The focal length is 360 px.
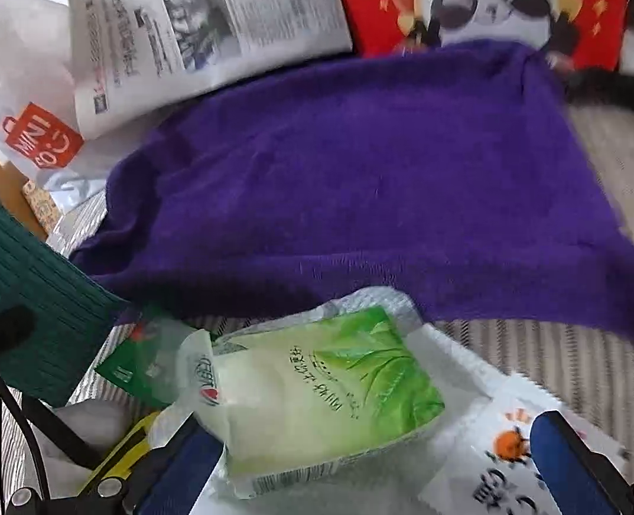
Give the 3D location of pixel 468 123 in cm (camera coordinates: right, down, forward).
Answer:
(10.0, -9.5, 22.3)

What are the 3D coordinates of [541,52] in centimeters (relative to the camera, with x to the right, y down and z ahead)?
(16.7, -17.4, 21.6)

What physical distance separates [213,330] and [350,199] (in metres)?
0.11

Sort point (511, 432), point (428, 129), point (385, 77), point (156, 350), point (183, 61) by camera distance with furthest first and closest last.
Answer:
point (183, 61) > point (385, 77) > point (428, 129) > point (156, 350) > point (511, 432)

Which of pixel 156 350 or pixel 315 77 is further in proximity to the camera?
pixel 315 77

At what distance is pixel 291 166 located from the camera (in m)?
0.25

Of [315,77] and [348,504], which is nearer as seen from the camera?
[348,504]

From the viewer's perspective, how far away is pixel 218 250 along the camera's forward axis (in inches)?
8.84

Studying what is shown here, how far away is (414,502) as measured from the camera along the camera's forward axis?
11.2 cm

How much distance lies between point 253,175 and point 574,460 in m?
0.25

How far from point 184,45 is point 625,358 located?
0.40 m

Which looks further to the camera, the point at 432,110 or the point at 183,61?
the point at 183,61

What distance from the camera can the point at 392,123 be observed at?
246 mm

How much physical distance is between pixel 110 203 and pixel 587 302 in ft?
1.07

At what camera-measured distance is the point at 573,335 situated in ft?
0.41

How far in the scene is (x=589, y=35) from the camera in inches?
7.39

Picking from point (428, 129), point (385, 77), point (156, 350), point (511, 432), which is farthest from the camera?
point (385, 77)

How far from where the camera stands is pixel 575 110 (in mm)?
213

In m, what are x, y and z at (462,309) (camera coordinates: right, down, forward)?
(0.061, 0.021, 0.144)

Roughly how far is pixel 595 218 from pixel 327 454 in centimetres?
13.8

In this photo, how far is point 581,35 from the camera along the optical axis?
0.626 ft

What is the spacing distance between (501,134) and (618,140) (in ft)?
0.31

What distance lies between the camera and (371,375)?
12.1 cm
